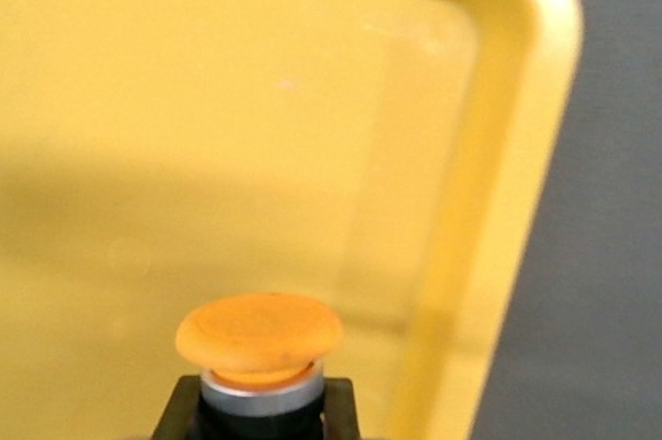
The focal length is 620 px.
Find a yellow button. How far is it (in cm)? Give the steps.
Position in the image: (257, 346)
Endpoints: (175, 341), (339, 341)
Apparent size = 339 − 175 = 164 px
True size ≈ 3.7 cm
Depth = focal length × true size / apparent size = 620 × 3.7 / 164 = 14.0 cm
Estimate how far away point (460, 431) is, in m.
0.22
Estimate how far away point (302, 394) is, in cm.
13.6
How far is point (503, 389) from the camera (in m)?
0.25
